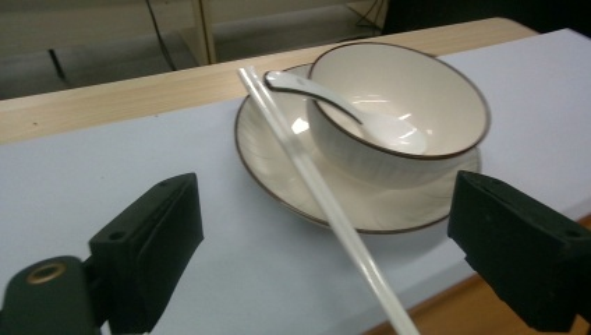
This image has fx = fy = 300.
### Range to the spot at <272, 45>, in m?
1.696 m.

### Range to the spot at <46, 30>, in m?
1.018 m.

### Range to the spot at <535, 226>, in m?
0.065 m.

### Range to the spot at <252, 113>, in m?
0.242 m.

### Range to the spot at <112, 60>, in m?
1.491 m.

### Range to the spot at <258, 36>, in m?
1.737 m.

